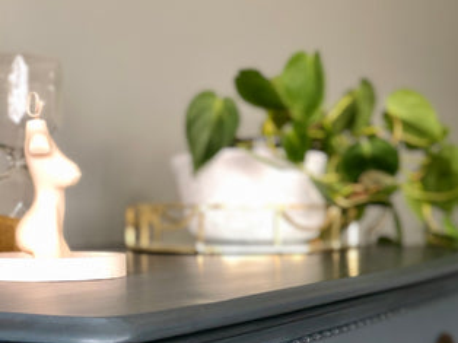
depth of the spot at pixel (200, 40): 1.689 metres
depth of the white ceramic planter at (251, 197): 1.395 metres
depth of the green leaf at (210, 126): 1.340 metres
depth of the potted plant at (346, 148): 1.444 metres
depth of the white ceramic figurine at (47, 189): 1.031 metres
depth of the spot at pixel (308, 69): 1.346 metres
